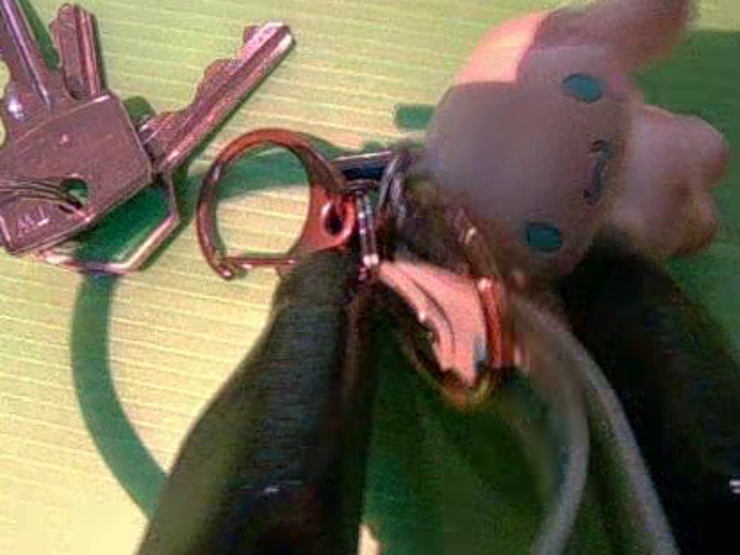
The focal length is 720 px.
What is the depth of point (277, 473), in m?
0.061
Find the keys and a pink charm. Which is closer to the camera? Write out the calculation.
Keys: pixel (57, 140), depth ≈ 11.2 cm
Pink charm: pixel (557, 166), depth ≈ 8.6 cm
Comparison: 8.6 < 11.2
Closer to the camera: pink charm
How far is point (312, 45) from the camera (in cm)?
12.3
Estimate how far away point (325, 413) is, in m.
0.066
